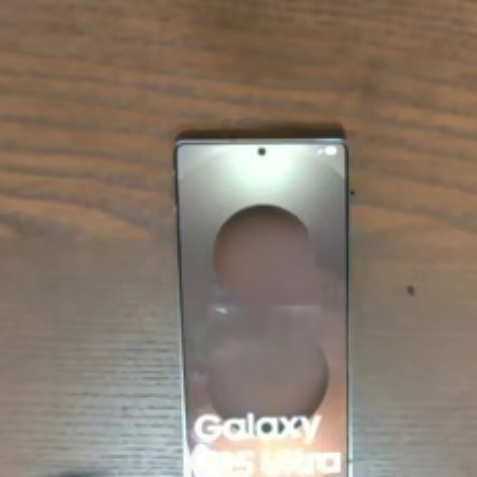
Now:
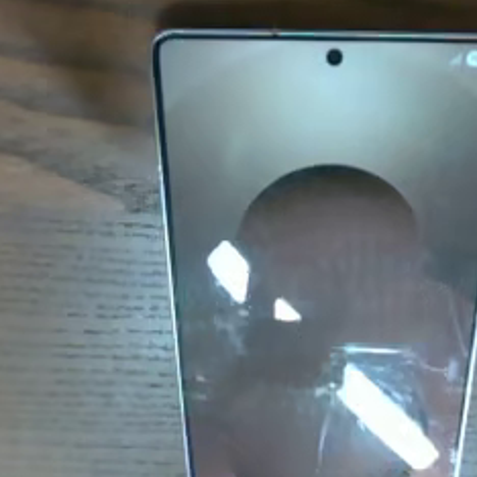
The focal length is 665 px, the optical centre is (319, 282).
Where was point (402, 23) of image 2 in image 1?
[295, 140]
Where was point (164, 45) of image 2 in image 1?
[179, 148]
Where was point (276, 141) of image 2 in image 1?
[233, 193]
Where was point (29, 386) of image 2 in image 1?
[88, 352]
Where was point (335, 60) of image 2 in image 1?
[262, 152]
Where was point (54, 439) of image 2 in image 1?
[99, 390]
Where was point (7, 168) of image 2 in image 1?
[92, 216]
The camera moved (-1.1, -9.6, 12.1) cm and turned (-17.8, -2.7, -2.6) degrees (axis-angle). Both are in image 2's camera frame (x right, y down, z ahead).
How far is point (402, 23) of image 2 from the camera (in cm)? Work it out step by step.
In image 1: (295, 140)
Lens distortion: small
With the camera's turn undone = (295, 140) rotated by (17.8, 2.7, 2.6) degrees = (338, -100)
Shift in y = -100 − 23 = -123 px
Pixels from centre = -100 − 282 = -382 px
Depth = (focal length × move down − pixels from centre × move ahead) ÷ shift = (665 × (-9.6) − (-382) × 12.1) ÷ (-123) = (-6384 − (-4622.2)) ÷ (-123) = -1761.8 ÷ (-123) = 14.3 cm
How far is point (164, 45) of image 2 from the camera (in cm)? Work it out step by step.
In image 1: (179, 148)
Lens distortion: small
With the camera's turn undone = (179, 148) rotated by (17.8, 2.7, 2.6) degrees = (208, -94)
Shift in y = -94 − 45 = -139 px
Pixels from centre = -94 − 282 = -376 px
Depth = (focal length × move down − pixels from centre × move ahead) ÷ shift = (665 × (-9.6) − (-376) × 12.1) ÷ (-139) = (-6384 − (-4549.6)) ÷ (-139) = -1834.4 ÷ (-139) = 13.2 cm
